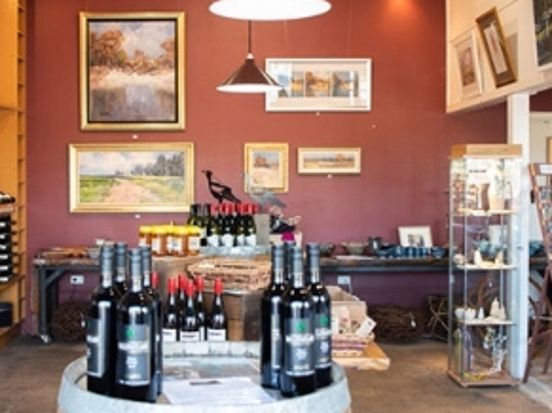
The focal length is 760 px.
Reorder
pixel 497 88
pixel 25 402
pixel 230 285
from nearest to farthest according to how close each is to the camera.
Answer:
1. pixel 230 285
2. pixel 25 402
3. pixel 497 88

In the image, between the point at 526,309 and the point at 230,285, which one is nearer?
the point at 230,285

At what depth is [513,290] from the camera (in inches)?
237

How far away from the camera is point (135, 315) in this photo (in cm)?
160

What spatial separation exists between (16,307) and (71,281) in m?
0.62

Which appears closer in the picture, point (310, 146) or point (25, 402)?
point (25, 402)

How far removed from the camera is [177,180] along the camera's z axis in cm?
779

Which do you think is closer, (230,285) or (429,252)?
(230,285)

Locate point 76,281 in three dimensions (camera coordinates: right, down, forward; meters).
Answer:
(-2.06, 0.77, 7.68)

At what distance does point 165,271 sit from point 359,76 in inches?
177

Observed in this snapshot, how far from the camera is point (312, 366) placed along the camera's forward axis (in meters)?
1.61

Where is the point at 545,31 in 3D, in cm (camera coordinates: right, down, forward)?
(190, -125, 550)

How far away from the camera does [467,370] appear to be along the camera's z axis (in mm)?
6014

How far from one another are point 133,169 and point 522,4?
399cm

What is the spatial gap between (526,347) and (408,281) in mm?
2046

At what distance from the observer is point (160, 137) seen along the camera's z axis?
25.5 feet

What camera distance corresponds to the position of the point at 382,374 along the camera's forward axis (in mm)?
6311

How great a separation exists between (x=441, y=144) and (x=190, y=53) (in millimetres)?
2800

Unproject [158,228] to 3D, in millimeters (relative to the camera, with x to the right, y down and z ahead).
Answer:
(-725, 134, 4603)

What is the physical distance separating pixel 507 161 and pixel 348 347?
3.30 metres

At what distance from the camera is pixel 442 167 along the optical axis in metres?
8.12

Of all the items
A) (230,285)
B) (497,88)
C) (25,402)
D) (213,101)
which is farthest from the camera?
(213,101)

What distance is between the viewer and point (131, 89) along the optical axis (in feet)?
25.3
